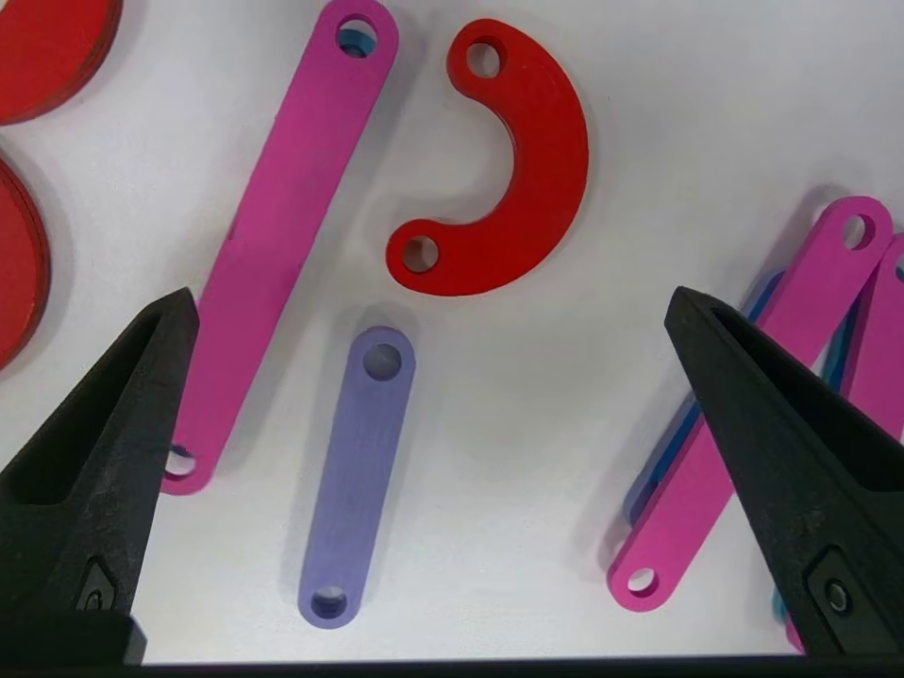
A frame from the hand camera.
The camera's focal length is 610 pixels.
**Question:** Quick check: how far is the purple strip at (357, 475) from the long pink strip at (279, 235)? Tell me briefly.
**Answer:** Around 67 mm, point to point.

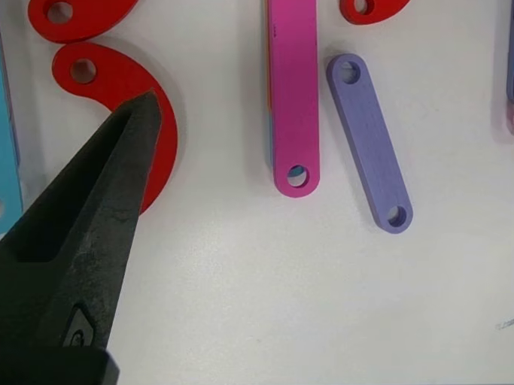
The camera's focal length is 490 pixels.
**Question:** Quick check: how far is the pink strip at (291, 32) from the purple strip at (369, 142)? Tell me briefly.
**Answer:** Around 61 mm, point to point.

